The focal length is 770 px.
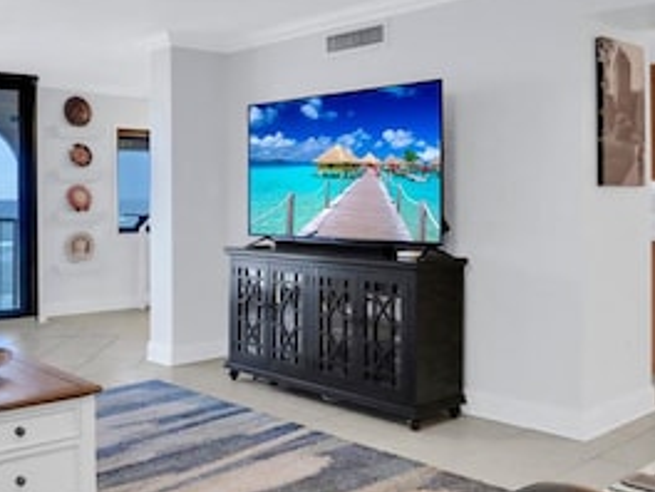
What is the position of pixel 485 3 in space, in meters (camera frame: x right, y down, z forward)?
(0.81, -1.28, 4.09)

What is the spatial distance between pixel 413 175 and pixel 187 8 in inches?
65.8

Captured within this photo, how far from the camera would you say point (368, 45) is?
4.62m

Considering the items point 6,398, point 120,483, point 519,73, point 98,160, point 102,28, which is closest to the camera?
point 6,398

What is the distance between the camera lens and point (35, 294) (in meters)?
6.97

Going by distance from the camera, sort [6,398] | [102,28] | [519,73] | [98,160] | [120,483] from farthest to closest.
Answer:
[98,160]
[102,28]
[519,73]
[120,483]
[6,398]

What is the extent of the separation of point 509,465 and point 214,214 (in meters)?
2.83

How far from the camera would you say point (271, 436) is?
148 inches

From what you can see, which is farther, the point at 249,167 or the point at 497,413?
the point at 249,167

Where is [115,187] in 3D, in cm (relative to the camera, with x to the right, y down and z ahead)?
(-219, -60, 766)

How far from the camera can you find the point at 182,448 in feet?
11.5

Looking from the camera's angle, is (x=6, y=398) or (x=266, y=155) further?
(x=266, y=155)

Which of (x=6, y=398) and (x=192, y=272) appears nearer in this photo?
(x=6, y=398)

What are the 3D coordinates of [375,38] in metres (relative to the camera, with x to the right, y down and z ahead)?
(0.27, -1.24, 4.57)

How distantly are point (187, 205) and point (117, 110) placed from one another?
2808 millimetres

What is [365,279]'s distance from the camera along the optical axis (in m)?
4.12

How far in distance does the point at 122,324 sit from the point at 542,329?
406 cm

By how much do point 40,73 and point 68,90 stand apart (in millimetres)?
551

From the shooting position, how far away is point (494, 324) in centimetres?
417

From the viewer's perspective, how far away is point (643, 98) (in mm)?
4225

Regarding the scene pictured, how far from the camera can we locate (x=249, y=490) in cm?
306

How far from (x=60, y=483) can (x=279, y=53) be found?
3339 mm

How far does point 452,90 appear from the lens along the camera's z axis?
14.0 ft
